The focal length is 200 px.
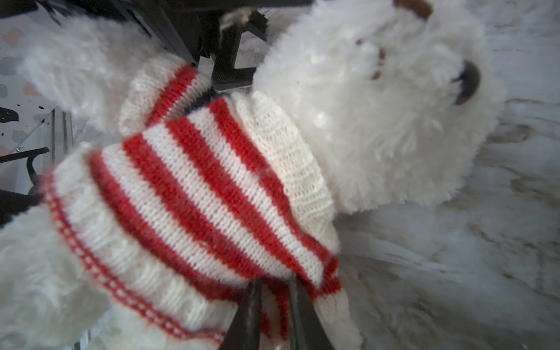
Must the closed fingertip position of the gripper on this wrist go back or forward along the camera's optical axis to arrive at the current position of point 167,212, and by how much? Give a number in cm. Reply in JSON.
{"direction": "back", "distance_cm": 2.1}

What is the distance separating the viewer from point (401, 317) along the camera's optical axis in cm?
10.9

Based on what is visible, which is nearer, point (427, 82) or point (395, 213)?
point (427, 82)

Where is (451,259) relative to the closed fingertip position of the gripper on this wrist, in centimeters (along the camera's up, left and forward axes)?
(0.5, -10.0, 1.6)

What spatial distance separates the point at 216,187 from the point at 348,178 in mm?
52

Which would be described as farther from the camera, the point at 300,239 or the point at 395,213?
the point at 395,213

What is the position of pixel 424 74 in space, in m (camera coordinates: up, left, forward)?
(0.030, -0.049, 0.065)

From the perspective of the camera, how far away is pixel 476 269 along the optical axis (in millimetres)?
106

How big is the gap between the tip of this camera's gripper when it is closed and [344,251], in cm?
5.9

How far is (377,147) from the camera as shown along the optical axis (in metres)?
0.07

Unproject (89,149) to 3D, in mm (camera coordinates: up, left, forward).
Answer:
(8, 71, 75)

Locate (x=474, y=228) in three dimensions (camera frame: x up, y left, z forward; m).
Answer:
(-0.030, -0.113, 0.112)

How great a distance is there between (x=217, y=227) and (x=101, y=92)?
0.08 meters

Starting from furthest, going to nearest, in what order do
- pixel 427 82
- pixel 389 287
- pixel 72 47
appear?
1. pixel 389 287
2. pixel 72 47
3. pixel 427 82

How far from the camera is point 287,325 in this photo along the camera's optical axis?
8.3cm

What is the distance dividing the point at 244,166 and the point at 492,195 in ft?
0.47

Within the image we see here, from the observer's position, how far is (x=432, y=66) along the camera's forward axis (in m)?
0.06

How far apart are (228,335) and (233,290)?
0.069ft

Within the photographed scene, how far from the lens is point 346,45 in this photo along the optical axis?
68mm

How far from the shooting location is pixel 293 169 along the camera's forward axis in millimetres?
77

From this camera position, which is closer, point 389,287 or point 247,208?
point 247,208

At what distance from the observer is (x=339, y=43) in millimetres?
69

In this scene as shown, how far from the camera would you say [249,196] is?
77 millimetres

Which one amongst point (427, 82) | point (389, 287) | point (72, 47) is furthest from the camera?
point (389, 287)

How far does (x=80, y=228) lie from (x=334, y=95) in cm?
9.7

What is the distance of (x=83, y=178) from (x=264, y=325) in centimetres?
8.5

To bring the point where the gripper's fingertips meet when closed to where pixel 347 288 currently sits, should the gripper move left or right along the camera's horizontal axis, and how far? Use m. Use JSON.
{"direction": "right", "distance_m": 0.046}
